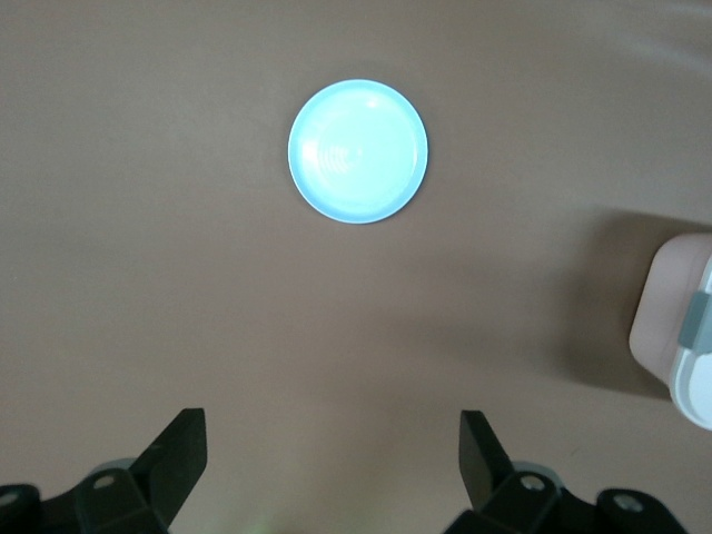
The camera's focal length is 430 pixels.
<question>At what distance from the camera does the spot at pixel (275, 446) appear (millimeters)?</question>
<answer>About 665 mm.</answer>
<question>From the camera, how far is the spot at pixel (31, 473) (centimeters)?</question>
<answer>About 68.8 cm.</answer>
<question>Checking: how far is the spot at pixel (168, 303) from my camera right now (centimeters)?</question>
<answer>About 63.3 cm.</answer>
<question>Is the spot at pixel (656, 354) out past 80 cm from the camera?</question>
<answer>No.</answer>
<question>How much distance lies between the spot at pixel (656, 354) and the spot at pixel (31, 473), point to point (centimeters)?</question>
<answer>About 93.9 cm.</answer>
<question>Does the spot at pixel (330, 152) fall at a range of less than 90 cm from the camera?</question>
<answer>Yes.</answer>
